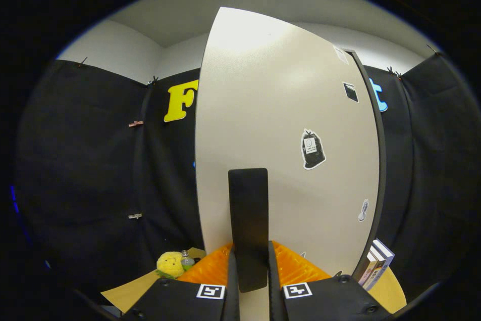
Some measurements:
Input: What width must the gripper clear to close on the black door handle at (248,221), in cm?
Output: Approximately 2.7 cm.
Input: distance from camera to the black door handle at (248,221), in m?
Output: About 0.114 m.
